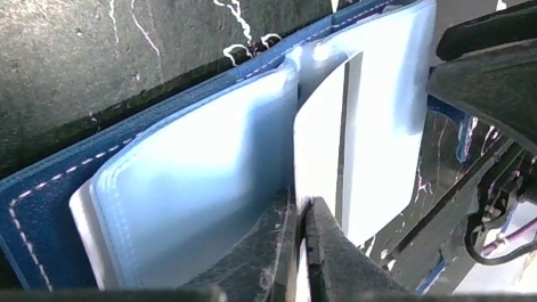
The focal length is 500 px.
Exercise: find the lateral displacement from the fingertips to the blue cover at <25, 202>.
I'd say 0.049 m left.

